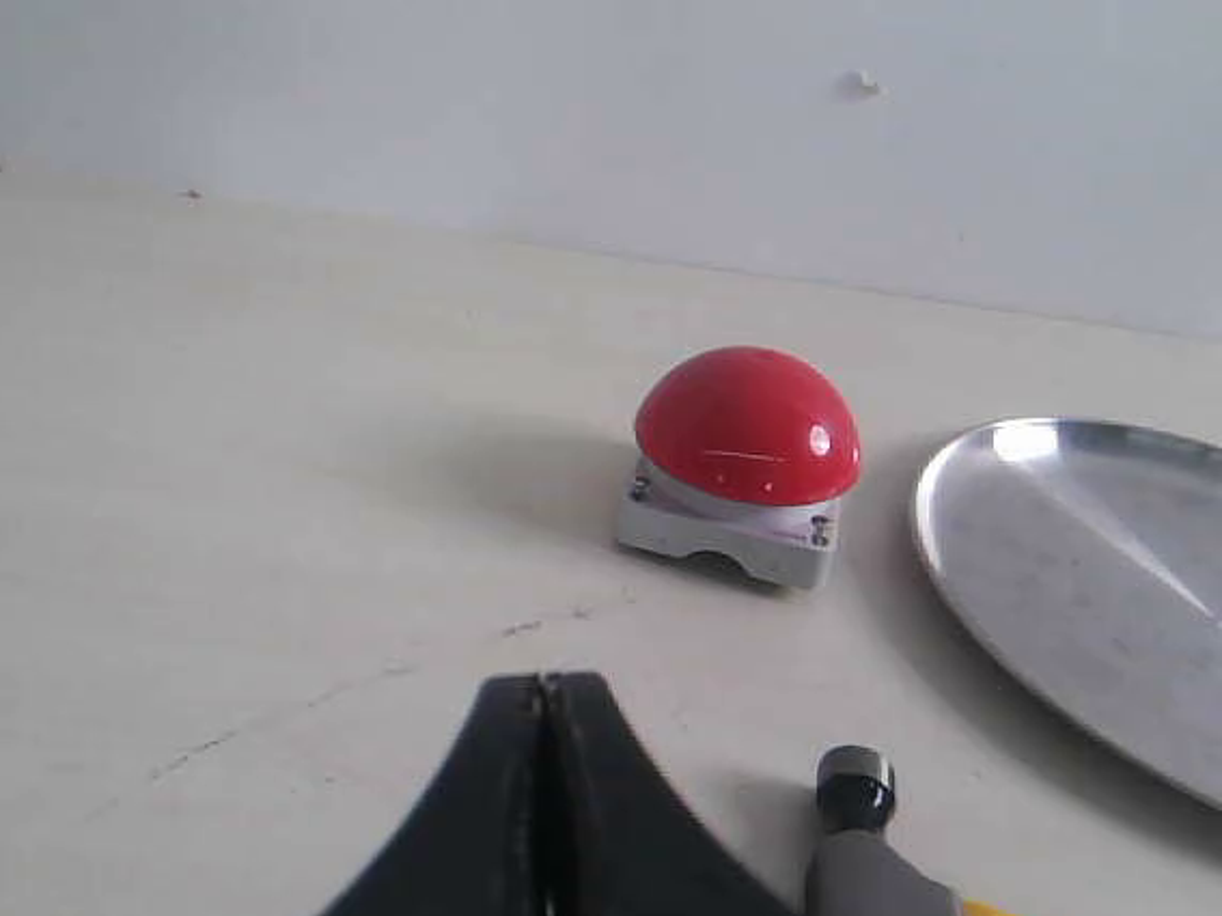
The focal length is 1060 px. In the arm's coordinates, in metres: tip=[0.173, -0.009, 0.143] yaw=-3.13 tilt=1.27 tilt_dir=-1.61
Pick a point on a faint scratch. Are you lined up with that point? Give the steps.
Faint scratch: pixel (395, 673)
Spot straight below the gripper: below the image
Offset right in the image ≈ -0.018 m
Offset up in the image ≈ 0.169 m
Image right, in the arm's axes = (cos(yaw), sin(yaw)) = (cos(-3.13), sin(-3.13)) = (-1.000, -0.012)
Image up, in the arm's axes = (-sin(yaw), cos(yaw)) = (0.012, -1.000)
Move = offset right × image right + offset up × image up = -0.018 × (-1.000, -0.012) + 0.169 × (0.012, -1.000) = (0.020, -0.169) m
Target = tip + move = (0.173, -0.009) + (0.020, -0.169) = (0.193, -0.178) m
Length of the move = √(0.020² + (-0.169)²) = 0.170 m
Lined up (within 0.02 m)? 0.170 ≥ 0.02, so no
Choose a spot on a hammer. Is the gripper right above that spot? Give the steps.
Hammer: pixel (899, 908)
Spot straight below the gripper: below the image
Offset right in the image ≈ 0.120 m
Offset up in the image ≈ 0.076 m
Image right, in the arm's axes = (cos(yaw), sin(yaw)) = (cos(-3.13), sin(-3.13)) = (-1.000, -0.012)
Image up, in the arm's axes = (-sin(yaw), cos(yaw)) = (0.012, -1.000)
Move = offset right × image right + offset up × image up = 0.120 × (-1.000, -0.012) + 0.076 × (0.012, -1.000) = (-0.119, -0.077) m
Target = tip + move = (0.173, -0.009) + (-0.119, -0.077) = (0.054, -0.086) m
Length of the move = √((-0.119)² + (-0.077)²) = 0.142 m
Lined up (within 0.02 m)? 0.142 ≥ 0.02, so no
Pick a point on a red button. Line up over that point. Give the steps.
Red button: pixel (746, 458)
Spot straight below the gripper: below the image
Offset right in the image ≈ 0.105 m
Offset up in the image ≈ 0.250 m
Image right, in the arm's axes = (cos(yaw), sin(yaw)) = (cos(-3.13), sin(-3.13)) = (-1.000, -0.012)
Image up, in the arm's axes = (-sin(yaw), cos(yaw)) = (0.012, -1.000)
Move = offset right × image right + offset up × image up = 0.105 × (-1.000, -0.012) + 0.250 × (0.012, -1.000) = (-0.102, -0.251) m
Target = tip + move = (0.173, -0.009) + (-0.102, -0.251) = (0.071, -0.260) m
Length of the move = √((-0.102)² + (-0.251)²) = 0.271 m
Lined up to begin with (within 0.02 m)? 0.271 ≥ 0.02, so no
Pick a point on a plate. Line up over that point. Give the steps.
Plate: pixel (1093, 585)
Spot straight below the gripper: below the image
Offset right in the image ≈ 0.270 m
Offset up in the image ≈ 0.255 m
Image right, in the arm's axes = (cos(yaw), sin(yaw)) = (cos(-3.13), sin(-3.13)) = (-1.000, -0.012)
Image up, in the arm's axes = (-sin(yaw), cos(yaw)) = (0.012, -1.000)
Move = offset right × image right + offset up × image up = 0.270 × (-1.000, -0.012) + 0.255 × (0.012, -1.000) = (-0.267, -0.258) m
Target = tip + move = (0.173, -0.009) + (-0.267, -0.258) = (-0.094, -0.267) m
Length of the move = √((-0.267)² + (-0.258)²) = 0.371 m
Lined up to begin with (within 0.02 m)? 0.371 ≥ 0.02, so no
